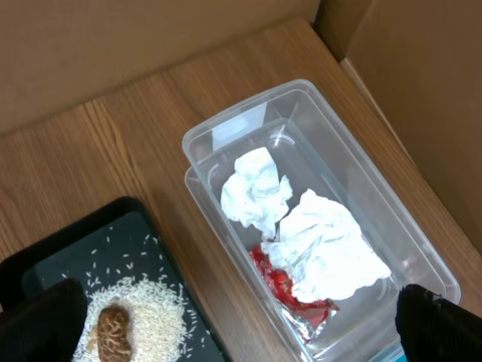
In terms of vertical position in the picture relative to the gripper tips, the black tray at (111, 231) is further up.
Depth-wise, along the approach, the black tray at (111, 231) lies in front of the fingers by 0.284 metres.
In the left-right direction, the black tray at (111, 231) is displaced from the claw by 0.174 metres left.
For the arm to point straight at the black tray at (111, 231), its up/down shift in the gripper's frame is 0.174 metres down.
